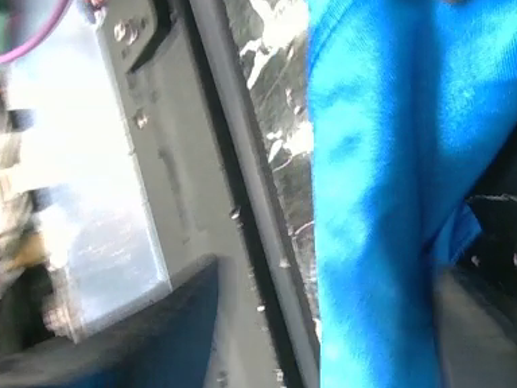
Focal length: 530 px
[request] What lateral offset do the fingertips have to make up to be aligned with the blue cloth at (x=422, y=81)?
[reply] 2.5 cm right
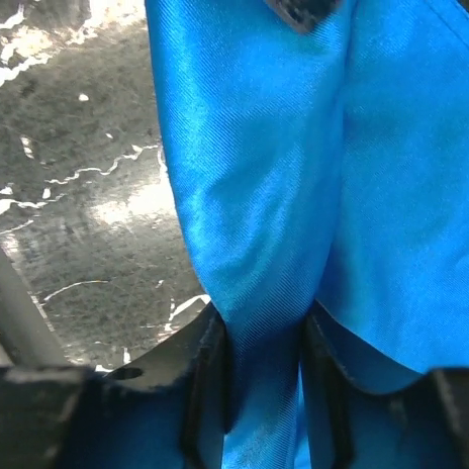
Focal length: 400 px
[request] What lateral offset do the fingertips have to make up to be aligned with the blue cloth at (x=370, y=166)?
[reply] 3.5 cm right
